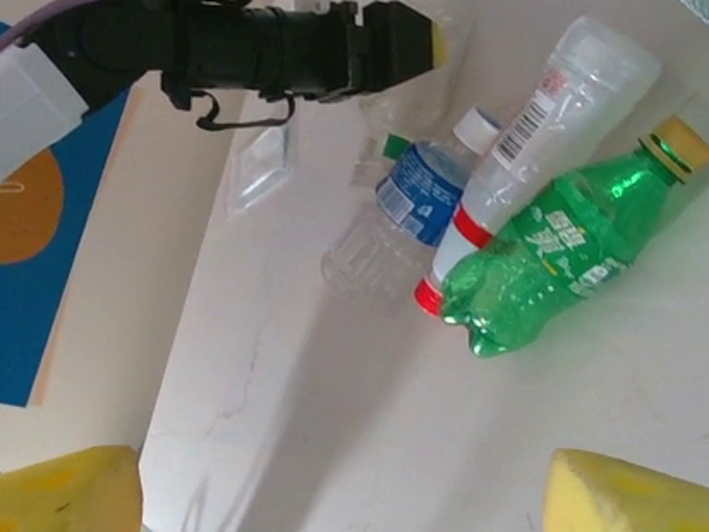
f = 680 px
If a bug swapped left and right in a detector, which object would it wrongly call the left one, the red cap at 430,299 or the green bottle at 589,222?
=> the green bottle
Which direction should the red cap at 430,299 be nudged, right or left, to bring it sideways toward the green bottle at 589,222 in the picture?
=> right
